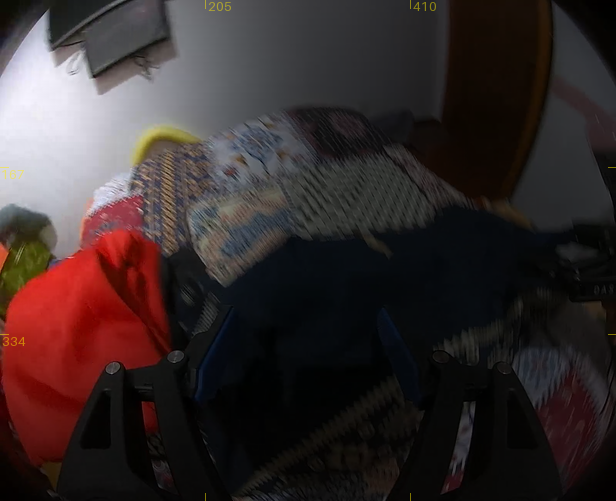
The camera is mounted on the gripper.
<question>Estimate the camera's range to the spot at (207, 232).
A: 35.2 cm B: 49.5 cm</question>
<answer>A: 35.2 cm</answer>
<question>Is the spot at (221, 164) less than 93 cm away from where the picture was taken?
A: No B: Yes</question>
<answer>B: Yes</answer>
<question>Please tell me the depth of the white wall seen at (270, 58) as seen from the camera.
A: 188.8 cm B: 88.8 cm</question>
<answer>B: 88.8 cm</answer>
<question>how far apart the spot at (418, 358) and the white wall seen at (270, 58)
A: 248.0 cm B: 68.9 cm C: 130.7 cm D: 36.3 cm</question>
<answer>C: 130.7 cm</answer>
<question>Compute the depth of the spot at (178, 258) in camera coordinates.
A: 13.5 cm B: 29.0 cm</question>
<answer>B: 29.0 cm</answer>
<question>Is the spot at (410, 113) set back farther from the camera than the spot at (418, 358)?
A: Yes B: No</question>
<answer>A: Yes</answer>
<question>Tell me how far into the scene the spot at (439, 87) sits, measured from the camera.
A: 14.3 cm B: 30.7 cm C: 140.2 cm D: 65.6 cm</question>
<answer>C: 140.2 cm</answer>
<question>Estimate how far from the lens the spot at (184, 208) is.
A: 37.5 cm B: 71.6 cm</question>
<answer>A: 37.5 cm</answer>
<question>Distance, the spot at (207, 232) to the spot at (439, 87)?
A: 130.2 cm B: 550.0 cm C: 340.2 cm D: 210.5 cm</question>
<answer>D: 210.5 cm</answer>
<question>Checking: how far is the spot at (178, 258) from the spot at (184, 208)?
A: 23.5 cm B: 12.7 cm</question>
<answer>B: 12.7 cm</answer>
